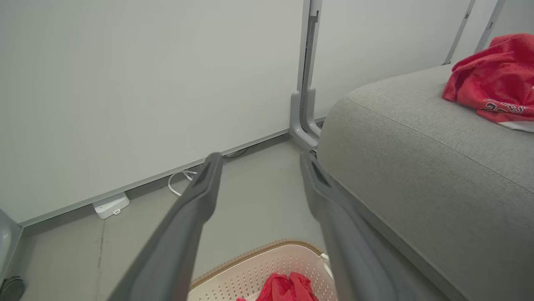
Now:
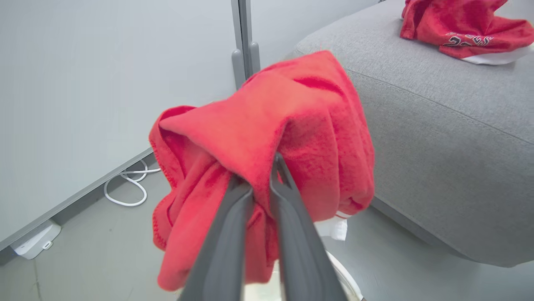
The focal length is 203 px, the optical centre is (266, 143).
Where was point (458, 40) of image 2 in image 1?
[494, 106]
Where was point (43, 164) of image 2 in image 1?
[138, 148]
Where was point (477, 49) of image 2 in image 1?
[512, 116]
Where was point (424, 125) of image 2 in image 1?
[452, 174]
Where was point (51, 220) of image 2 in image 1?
[125, 193]
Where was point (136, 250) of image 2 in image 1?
hidden
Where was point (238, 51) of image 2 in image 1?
[297, 92]
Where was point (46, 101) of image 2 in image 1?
[157, 104]
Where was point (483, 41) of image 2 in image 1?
[517, 109]
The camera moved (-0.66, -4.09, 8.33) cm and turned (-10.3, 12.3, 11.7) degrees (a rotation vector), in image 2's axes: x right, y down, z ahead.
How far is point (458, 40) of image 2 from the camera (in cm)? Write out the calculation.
In image 1: (494, 106)
Lens distortion: too large to triangulate
Depth ≈ 30.3 cm
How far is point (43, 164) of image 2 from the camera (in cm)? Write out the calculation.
In image 1: (138, 148)
Lens distortion: too large to triangulate
Depth ≈ 41.4 cm
